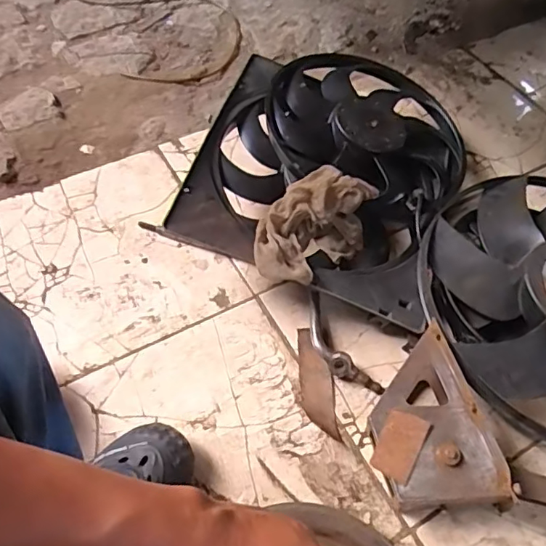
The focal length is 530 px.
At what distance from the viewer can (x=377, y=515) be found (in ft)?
2.25

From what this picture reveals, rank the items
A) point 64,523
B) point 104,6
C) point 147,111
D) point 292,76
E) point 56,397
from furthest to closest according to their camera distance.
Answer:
point 104,6 > point 147,111 > point 292,76 > point 56,397 > point 64,523

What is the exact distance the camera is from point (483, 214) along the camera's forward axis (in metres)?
0.88

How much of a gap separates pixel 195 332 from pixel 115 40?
749 mm

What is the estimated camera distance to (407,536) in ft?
2.21

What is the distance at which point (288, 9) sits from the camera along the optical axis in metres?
1.25

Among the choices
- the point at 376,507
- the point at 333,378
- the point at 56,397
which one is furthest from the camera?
the point at 333,378

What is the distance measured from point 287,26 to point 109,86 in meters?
0.43

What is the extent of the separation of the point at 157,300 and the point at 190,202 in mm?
166

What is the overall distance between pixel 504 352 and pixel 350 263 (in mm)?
268

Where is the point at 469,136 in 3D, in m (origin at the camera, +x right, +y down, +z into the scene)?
(0.397, -0.275, 1.071)

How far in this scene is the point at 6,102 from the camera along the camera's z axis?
1.02 meters

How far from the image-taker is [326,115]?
0.92 metres

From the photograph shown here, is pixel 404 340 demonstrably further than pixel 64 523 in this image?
Yes

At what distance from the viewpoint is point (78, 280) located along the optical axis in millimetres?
843

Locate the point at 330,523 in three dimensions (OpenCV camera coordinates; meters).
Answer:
(0.070, 0.306, 0.646)

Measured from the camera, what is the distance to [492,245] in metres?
0.85

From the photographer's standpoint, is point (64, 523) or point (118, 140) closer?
point (64, 523)

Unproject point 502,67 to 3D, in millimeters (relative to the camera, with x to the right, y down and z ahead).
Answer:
(513, -460, 1183)

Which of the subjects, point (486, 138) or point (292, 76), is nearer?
point (292, 76)

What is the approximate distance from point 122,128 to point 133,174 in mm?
134

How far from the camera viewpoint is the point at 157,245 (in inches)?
35.49

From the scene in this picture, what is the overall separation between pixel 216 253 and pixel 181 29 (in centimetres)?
64.4
